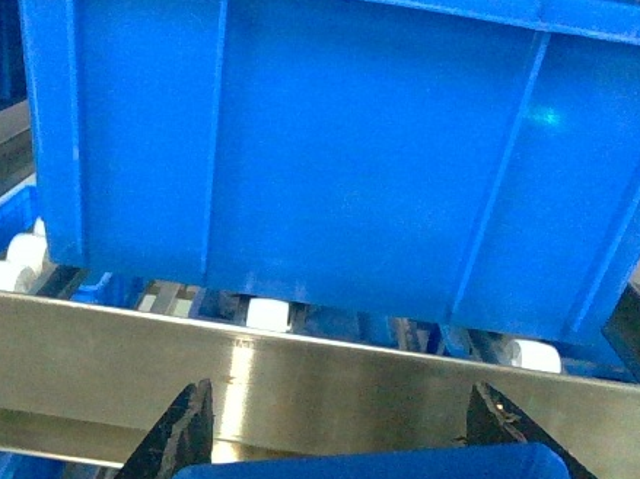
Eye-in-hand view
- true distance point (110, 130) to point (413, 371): 7 in
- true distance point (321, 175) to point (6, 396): 7 in
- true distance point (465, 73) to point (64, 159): 7 in
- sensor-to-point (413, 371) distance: 11 in
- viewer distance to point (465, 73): 10 in
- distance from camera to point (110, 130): 11 in
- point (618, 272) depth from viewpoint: 12 in
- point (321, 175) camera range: 11 in
